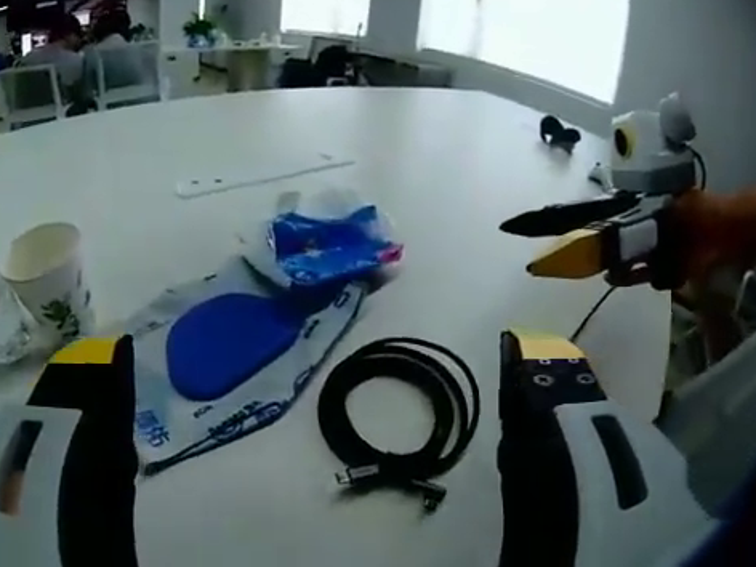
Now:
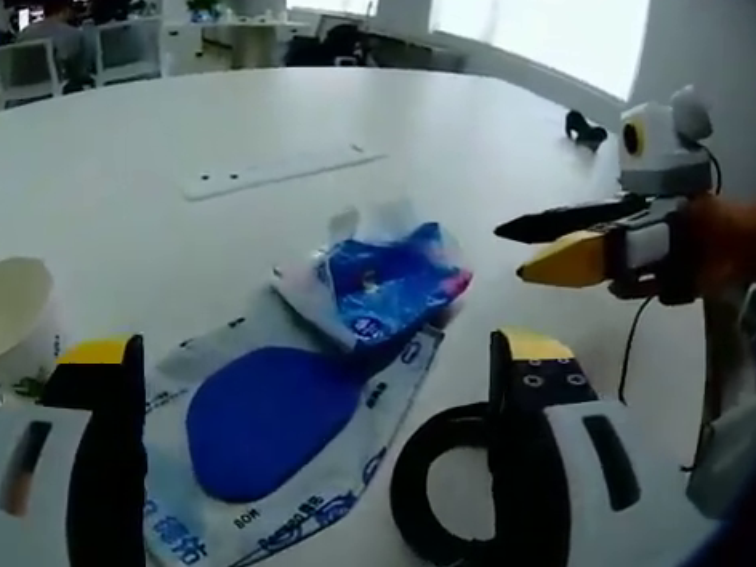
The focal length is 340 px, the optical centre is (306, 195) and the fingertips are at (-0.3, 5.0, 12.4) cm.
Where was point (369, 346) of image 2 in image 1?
[301, 288]
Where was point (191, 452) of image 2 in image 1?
[168, 363]
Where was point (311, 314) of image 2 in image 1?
[263, 268]
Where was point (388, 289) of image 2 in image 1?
[327, 253]
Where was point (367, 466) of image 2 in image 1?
[298, 378]
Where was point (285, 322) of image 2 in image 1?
[247, 278]
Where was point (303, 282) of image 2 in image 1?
[258, 245]
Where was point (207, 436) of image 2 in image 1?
[180, 351]
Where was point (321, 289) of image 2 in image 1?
[269, 248]
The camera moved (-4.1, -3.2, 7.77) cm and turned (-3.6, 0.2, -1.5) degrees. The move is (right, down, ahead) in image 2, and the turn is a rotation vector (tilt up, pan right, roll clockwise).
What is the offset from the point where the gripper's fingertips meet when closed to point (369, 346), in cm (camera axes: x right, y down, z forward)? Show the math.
Match in image 1: (301, 288)
Lens distortion: too large to triangulate
Depth ≈ 17.9 cm
Right of the camera ≈ 3.6 cm
Down from the camera ≈ 8.7 cm
From the fingertips = (right, down, depth) − fingertips = (3.6, 8.7, 17.9) − (-0.3, 5.0, 12.4) = (3.9, 3.7, 5.5) cm
If I closed now, would that point be between the fingertips? no
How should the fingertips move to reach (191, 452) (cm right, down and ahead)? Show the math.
Match in image 1: (168, 363)
Lens distortion: too large to triangulate
Depth ≈ 13.1 cm
Right of the camera ≈ -6.0 cm
Down from the camera ≈ 13.3 cm
From the fingertips = (right, down, depth) − fingertips = (-6.0, 13.3, 13.1) − (-0.3, 5.0, 12.4) = (-5.7, 8.3, 0.7) cm
If I closed now, would that point be between the fingertips? no
